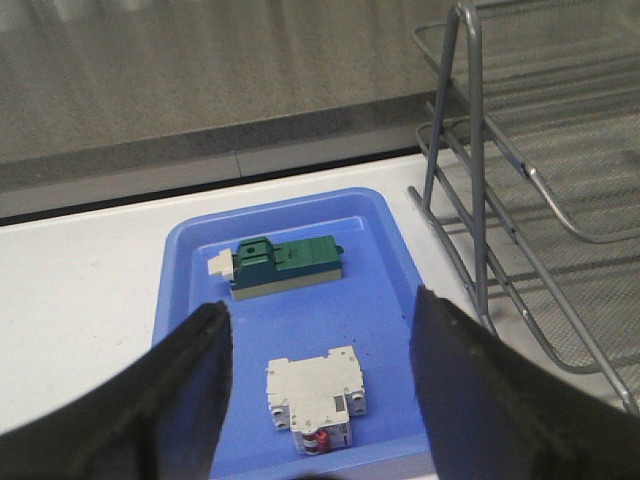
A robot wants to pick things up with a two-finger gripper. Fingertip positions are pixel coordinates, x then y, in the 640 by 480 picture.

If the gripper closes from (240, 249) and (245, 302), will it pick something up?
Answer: Yes

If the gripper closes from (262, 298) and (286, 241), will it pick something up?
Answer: Yes

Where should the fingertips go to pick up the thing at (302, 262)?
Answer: [[282, 240], [285, 294]]

